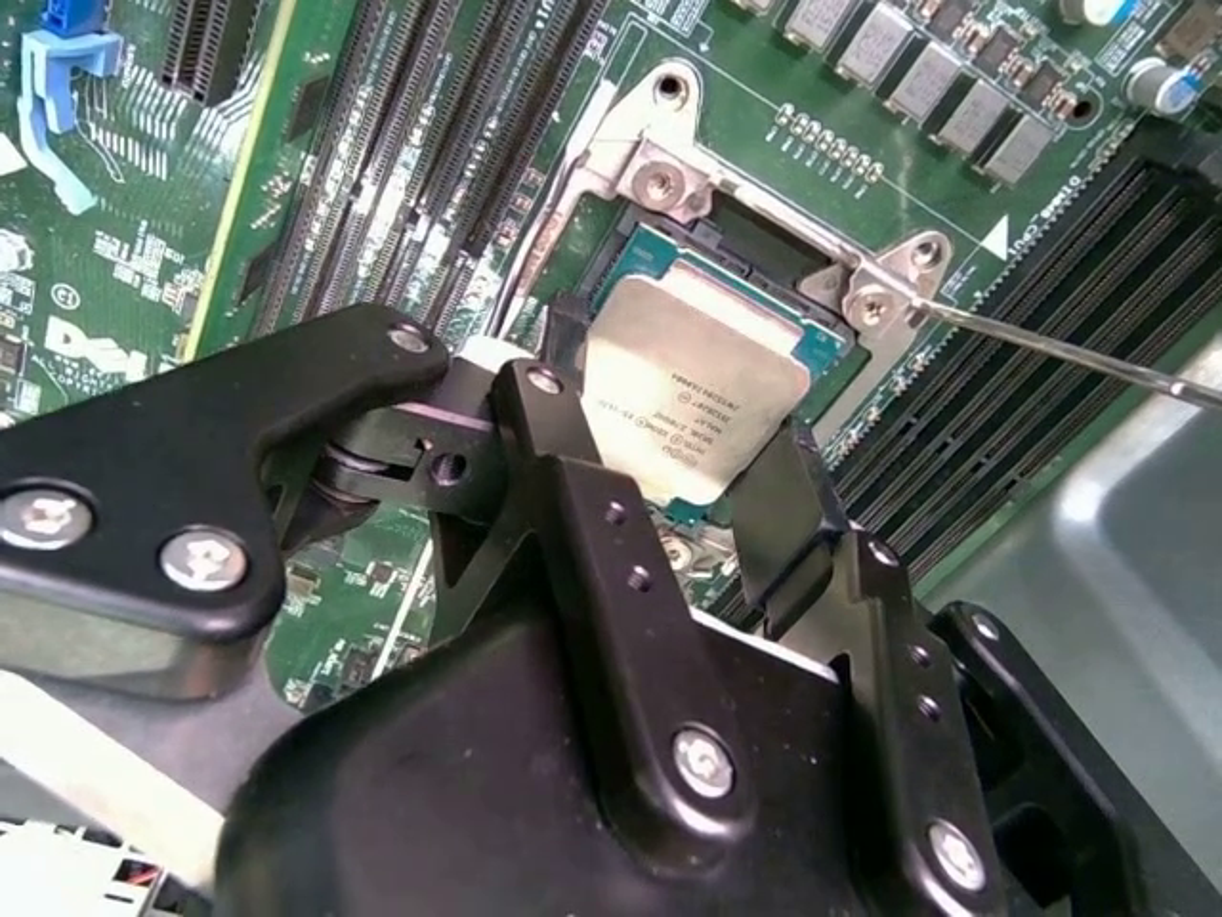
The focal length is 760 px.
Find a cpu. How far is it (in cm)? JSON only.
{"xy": [697, 373], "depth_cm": 14.3}
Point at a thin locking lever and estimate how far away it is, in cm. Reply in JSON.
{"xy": [1070, 352], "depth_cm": 10.9}
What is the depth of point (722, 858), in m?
0.062
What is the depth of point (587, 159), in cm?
12.9
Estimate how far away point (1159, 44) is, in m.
0.120
